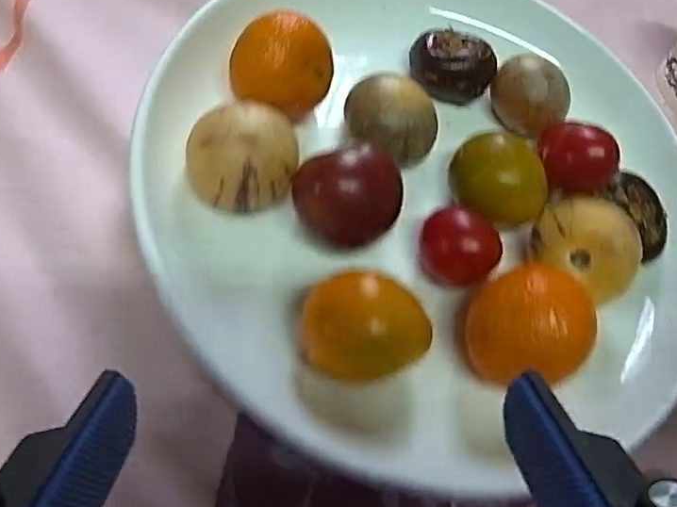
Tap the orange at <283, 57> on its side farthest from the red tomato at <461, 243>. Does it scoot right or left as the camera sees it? right
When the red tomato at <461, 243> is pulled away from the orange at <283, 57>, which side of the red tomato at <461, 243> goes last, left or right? left
